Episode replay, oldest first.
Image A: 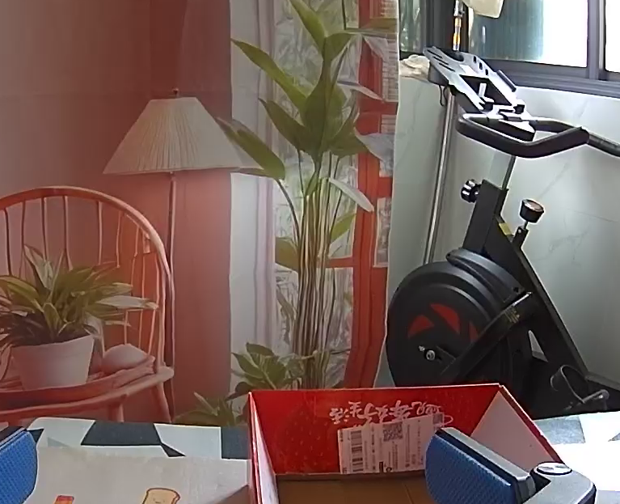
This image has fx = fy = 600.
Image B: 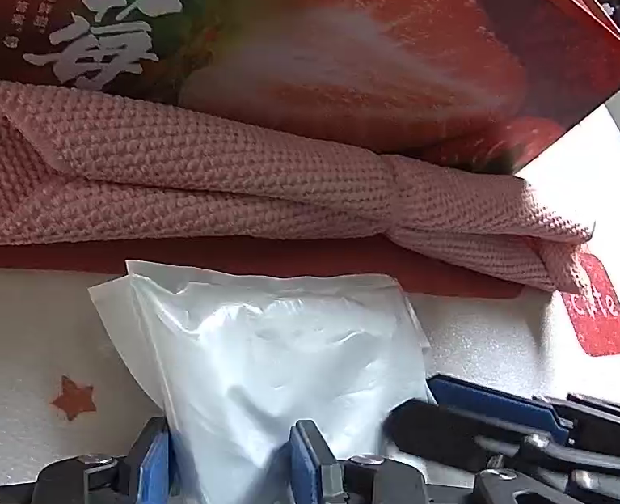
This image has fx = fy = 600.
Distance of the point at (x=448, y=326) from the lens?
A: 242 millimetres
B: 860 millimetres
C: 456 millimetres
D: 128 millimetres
A
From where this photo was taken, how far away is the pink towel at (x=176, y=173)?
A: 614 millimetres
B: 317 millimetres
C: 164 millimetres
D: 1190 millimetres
C
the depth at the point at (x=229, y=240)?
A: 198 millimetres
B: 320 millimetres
A
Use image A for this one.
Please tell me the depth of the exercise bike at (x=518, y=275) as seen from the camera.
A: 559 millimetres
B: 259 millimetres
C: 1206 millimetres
C
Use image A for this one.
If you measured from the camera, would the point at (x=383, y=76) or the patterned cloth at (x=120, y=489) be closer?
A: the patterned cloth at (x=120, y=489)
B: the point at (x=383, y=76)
A
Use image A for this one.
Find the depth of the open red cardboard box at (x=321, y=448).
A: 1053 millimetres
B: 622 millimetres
B
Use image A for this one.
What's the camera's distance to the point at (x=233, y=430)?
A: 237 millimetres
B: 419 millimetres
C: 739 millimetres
C
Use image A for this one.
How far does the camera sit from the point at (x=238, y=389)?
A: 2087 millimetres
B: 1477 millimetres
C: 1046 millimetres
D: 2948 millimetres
C
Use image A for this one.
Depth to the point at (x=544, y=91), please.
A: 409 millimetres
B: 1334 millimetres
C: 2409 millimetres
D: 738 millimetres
B
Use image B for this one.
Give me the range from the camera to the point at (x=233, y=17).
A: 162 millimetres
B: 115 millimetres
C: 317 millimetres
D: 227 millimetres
A
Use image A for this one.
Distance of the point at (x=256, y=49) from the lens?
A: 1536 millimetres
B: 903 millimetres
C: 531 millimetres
B
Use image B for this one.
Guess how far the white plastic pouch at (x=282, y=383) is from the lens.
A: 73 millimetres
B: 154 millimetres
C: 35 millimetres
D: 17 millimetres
B
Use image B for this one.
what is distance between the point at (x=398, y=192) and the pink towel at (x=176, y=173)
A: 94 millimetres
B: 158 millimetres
A
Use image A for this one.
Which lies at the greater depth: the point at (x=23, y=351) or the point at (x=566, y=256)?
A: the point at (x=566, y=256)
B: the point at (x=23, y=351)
A
